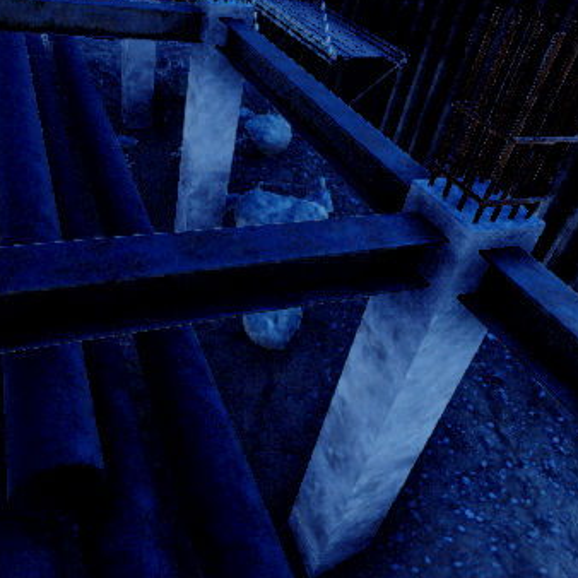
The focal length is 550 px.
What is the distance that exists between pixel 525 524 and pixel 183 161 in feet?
20.9

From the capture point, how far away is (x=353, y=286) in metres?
3.44

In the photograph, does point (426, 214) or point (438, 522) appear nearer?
point (426, 214)

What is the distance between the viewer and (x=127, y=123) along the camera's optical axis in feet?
39.9

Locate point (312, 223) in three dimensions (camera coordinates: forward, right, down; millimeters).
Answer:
(3237, 131, -407)

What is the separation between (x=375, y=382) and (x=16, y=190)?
4.81 m

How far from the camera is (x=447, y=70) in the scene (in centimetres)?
922

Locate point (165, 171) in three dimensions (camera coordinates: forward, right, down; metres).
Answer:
(11.51, -2.70, -2.58)

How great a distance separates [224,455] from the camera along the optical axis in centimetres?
503

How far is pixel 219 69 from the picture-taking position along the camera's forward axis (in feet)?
23.2

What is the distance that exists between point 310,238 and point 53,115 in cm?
830

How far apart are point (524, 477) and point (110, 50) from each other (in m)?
14.1

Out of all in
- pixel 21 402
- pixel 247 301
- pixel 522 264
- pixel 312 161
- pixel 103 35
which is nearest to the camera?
pixel 247 301

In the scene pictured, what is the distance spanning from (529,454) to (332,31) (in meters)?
8.03

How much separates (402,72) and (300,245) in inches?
329

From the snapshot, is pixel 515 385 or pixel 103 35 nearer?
pixel 103 35

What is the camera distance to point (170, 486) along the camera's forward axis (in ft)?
20.8

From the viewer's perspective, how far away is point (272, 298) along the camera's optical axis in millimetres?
3199

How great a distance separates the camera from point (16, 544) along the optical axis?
162 inches

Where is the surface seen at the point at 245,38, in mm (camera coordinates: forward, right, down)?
(6048, -510, -2917)

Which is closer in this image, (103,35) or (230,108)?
(103,35)

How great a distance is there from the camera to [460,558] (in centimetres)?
569

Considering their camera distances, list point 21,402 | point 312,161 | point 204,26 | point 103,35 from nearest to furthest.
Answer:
point 21,402 → point 103,35 → point 204,26 → point 312,161
